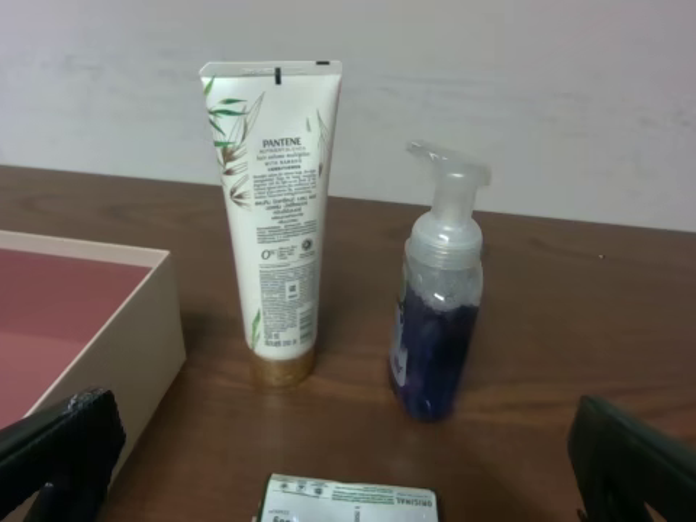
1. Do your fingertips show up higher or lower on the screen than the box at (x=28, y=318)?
lower
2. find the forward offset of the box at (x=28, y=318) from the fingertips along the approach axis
0.226 m
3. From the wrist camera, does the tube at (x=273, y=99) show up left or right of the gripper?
left
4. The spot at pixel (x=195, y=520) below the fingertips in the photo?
yes
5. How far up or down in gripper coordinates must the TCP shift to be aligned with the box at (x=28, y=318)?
0.114 m down
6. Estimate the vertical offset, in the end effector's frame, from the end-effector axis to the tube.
0.046 m up
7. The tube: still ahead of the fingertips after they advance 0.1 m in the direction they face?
yes
